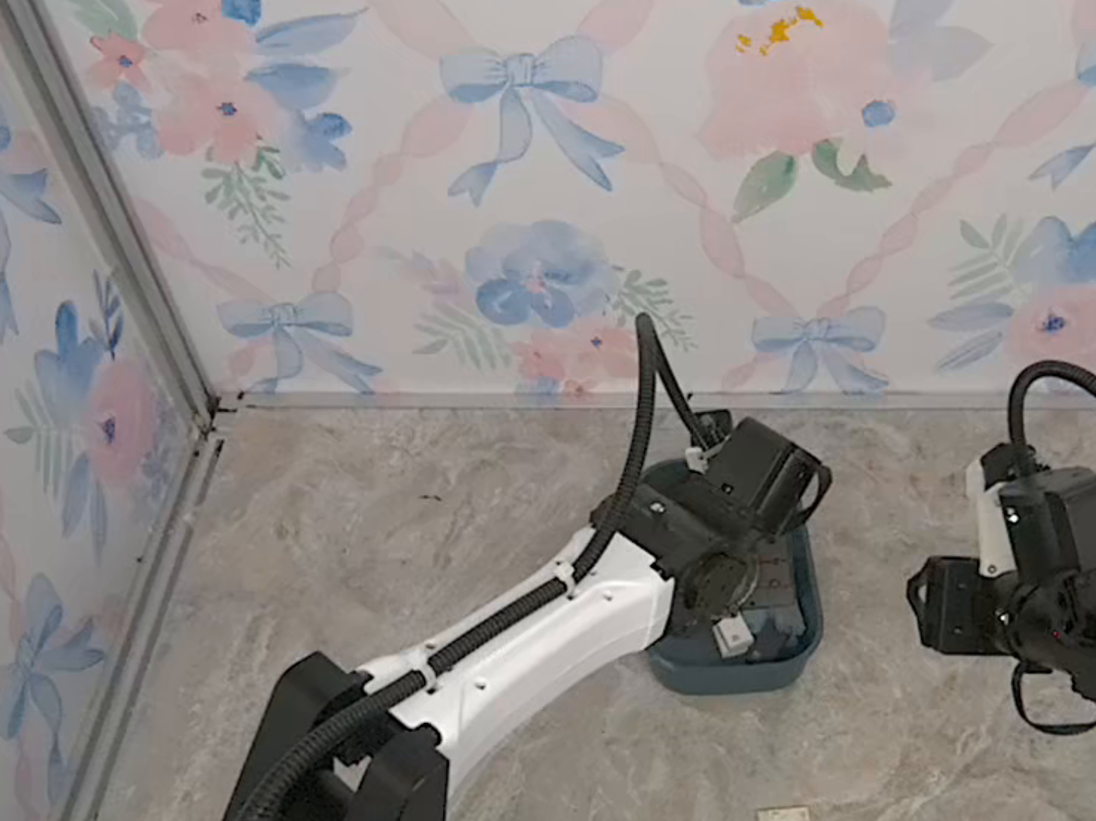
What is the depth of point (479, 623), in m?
0.540
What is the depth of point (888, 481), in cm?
115.9
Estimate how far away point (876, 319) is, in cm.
118.5
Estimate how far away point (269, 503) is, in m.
1.135
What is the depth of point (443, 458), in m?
1.175
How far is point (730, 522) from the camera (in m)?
0.683
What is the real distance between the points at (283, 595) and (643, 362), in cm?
57.6
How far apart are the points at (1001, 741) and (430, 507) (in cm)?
59.5
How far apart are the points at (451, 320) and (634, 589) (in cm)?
66.7
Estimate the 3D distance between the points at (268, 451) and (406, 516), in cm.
18.7
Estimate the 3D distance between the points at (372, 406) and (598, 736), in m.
0.482
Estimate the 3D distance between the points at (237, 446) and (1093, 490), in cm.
90.4
